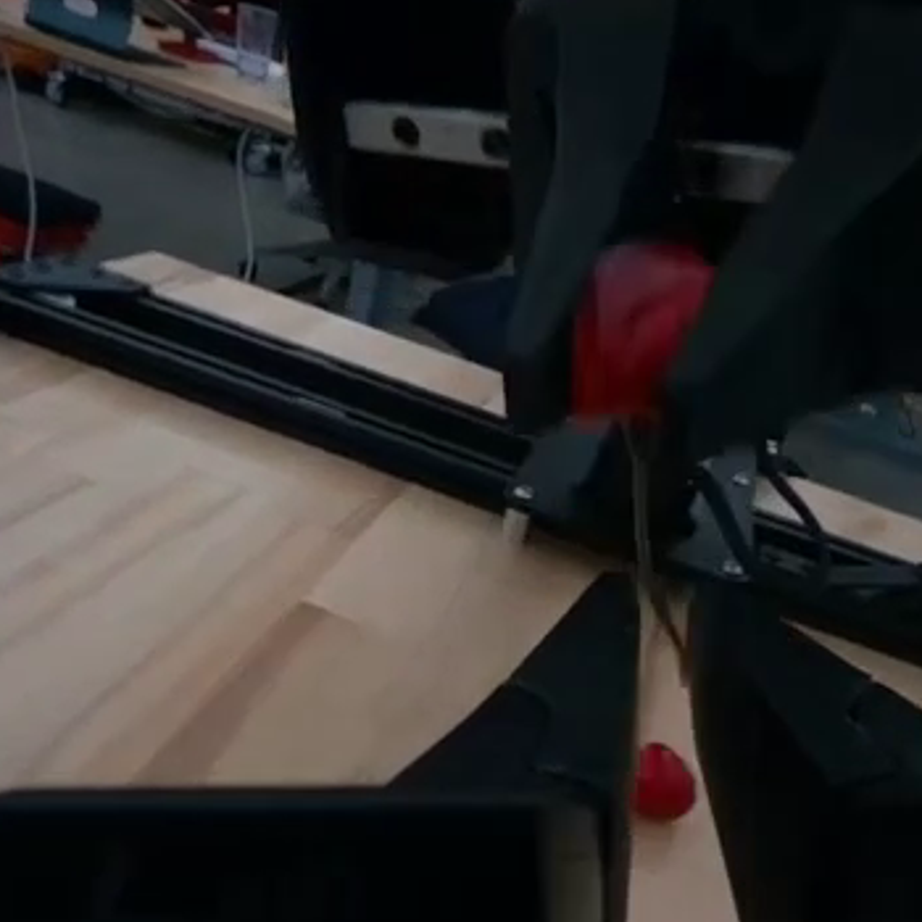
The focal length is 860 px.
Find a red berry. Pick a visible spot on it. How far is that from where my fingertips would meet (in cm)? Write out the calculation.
Where the fingertips would meet: pixel (661, 622), depth ~ 11.0 cm
Red berry: pixel (662, 770), depth ~ 29.2 cm
Ahead = object depth - fingertip depth = 29.2 - 11.0 = 18.2 cm
Right of the fingertips ~ 1.7 cm
Down from the fingertips ~ 8.3 cm
Total distance = sqrt(ahead**2 + right**2 + down**2) = sqrt(18.2**2 + 1.7**2 + 8.3**2) = 20.1 cm
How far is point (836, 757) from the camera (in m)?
0.061
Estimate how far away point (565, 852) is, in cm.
4.0
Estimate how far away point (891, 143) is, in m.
0.112
